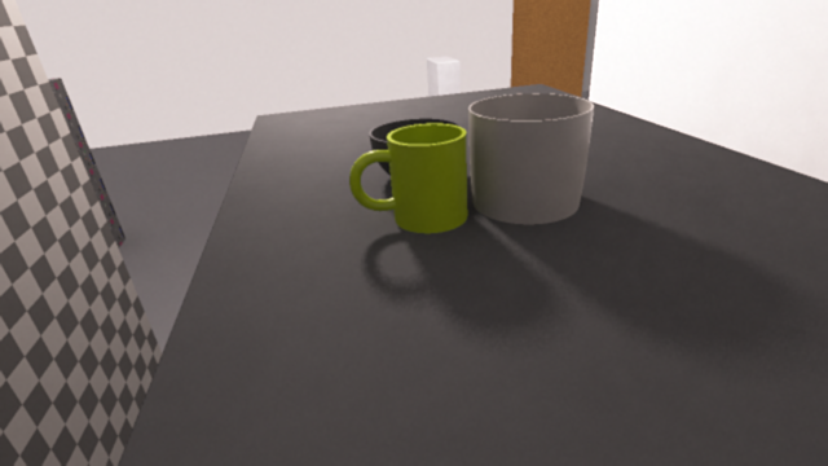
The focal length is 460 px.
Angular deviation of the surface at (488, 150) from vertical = 1°
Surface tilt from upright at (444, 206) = 0°
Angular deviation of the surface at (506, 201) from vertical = 4°
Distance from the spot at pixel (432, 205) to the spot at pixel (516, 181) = 7.2 cm
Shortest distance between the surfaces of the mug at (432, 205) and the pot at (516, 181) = 0.7 cm
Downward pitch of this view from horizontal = 27°
